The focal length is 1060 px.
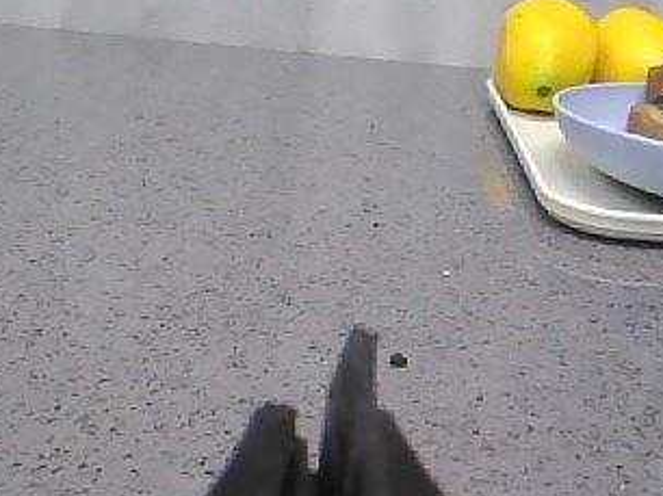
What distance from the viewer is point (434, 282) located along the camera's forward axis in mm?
406

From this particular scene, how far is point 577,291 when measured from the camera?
40.8 centimetres

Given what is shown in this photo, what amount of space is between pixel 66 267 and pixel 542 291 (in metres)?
0.18

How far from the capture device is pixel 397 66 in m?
0.77

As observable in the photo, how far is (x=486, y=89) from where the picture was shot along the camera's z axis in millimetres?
718

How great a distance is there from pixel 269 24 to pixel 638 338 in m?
0.47

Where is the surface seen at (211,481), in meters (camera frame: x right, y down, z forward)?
(-0.033, 0.064, 0.290)

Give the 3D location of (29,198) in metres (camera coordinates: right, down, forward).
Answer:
(-0.130, -0.021, 0.457)

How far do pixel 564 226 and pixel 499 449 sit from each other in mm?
199

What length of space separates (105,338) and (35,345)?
22 mm

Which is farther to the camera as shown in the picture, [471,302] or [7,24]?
[7,24]

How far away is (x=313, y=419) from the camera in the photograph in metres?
0.32

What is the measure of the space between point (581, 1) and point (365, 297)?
1.483ft

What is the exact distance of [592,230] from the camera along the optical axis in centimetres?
46.1

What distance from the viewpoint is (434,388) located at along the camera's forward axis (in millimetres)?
329

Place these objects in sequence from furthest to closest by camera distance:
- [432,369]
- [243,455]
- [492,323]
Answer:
[492,323]
[432,369]
[243,455]

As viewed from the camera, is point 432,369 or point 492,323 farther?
point 492,323

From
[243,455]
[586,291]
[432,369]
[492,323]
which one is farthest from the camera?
[586,291]

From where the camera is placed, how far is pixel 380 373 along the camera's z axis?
1.103 ft

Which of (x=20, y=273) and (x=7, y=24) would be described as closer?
(x=20, y=273)

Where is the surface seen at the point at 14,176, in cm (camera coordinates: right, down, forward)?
(-14.4, -3.2, 48.2)

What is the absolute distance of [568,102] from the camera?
56.2 cm

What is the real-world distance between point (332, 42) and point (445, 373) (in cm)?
48.3
